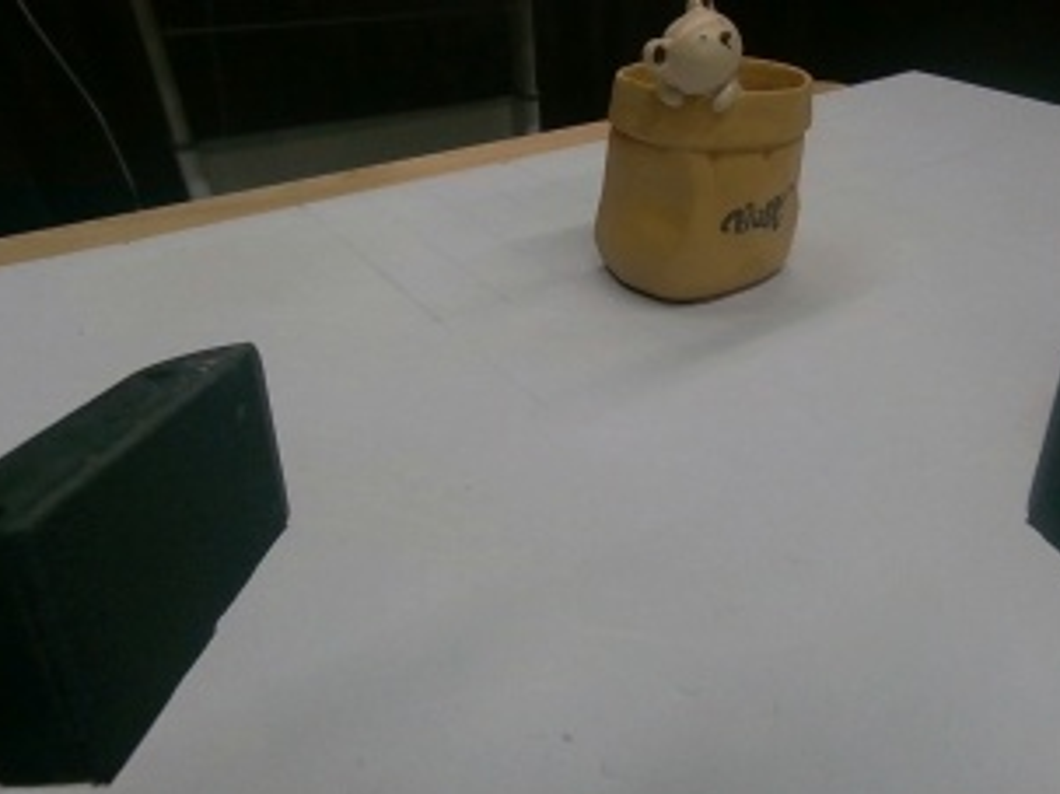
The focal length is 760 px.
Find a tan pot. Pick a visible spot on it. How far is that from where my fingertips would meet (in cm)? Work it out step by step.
Where the fingertips would meet: pixel (653, 387), depth ≈ 10.8 cm
Tan pot: pixel (697, 204), depth ≈ 28.1 cm
Ahead = object depth - fingertip depth = 28.1 - 10.8 = 17.3 cm
Right of the fingertips ≈ 2.4 cm
Down from the fingertips ≈ -7.5 cm
Straight-line distance = √(ahead² + right² + down²) = √(17.3² + 2.4² + (-7.5)²) = 19.0 cm
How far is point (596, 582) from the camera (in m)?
0.187
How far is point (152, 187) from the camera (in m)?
1.442
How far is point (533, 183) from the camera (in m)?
0.420
